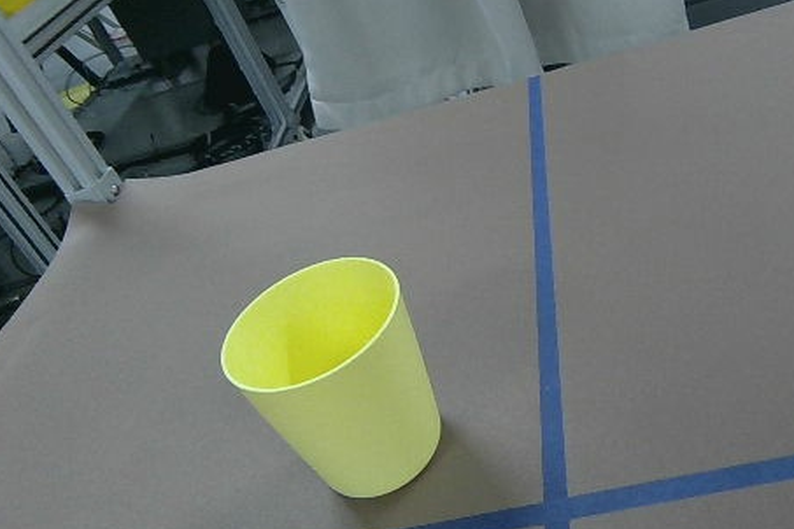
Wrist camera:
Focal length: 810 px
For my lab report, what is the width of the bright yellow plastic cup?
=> ~0.069 m.
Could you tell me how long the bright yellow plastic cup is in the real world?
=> ~0.104 m.
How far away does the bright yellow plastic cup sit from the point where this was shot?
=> ~0.384 m.
